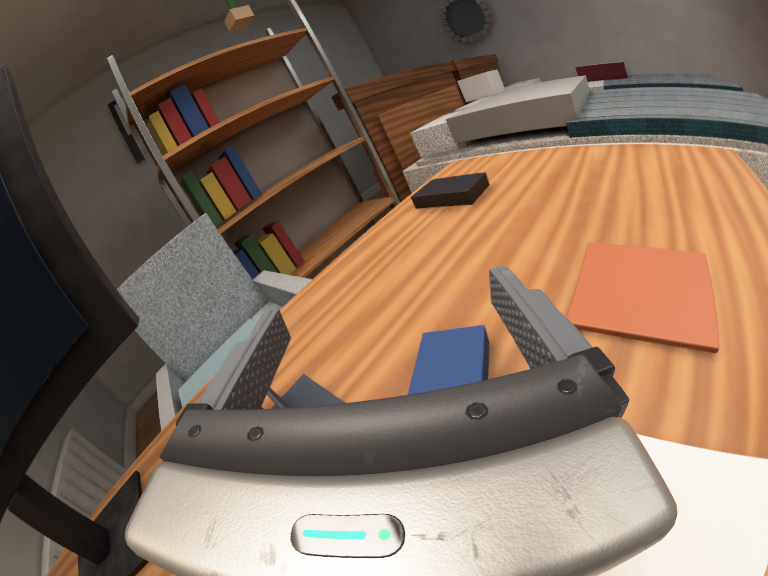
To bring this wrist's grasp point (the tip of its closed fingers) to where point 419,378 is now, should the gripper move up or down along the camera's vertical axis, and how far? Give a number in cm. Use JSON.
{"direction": "down", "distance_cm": 6.5}

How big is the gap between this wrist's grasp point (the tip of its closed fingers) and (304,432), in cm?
9.8

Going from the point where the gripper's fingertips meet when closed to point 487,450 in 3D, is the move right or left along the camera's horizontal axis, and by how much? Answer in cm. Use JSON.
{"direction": "right", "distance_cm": 1.9}

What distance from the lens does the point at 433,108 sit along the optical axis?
187.3cm

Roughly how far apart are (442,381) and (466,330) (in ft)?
0.18

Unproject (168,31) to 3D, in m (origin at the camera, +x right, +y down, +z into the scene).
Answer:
(-2.177, -2.592, 1.619)

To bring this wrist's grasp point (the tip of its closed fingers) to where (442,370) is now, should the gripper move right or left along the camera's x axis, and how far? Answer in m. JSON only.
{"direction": "right", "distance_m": 0.047}

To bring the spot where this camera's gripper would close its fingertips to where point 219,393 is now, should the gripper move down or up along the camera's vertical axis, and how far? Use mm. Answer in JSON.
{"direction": "down", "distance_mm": 30}

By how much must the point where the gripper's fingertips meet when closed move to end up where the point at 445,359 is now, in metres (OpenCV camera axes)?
(0.051, 0.050, 0.086)

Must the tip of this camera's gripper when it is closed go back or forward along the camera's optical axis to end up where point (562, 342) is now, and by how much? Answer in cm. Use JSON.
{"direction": "back", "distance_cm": 7.1}

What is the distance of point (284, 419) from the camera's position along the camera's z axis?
0.208 ft

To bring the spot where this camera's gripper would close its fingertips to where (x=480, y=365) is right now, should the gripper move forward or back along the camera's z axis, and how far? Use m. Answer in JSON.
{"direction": "forward", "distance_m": 0.065}

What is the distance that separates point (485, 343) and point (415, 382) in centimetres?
6.8

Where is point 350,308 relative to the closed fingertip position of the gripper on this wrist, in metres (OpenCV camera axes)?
(-0.047, 0.020, 0.263)

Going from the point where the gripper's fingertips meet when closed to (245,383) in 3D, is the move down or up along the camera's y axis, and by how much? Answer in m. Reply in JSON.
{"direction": "down", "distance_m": 0.029}

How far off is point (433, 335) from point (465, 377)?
2.38 inches

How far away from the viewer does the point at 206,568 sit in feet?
0.09

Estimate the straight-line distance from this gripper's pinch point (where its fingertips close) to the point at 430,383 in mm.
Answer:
105

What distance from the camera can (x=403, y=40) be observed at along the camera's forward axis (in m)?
3.10

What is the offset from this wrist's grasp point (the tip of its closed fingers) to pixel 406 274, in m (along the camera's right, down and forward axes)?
(0.032, -0.028, 0.270)
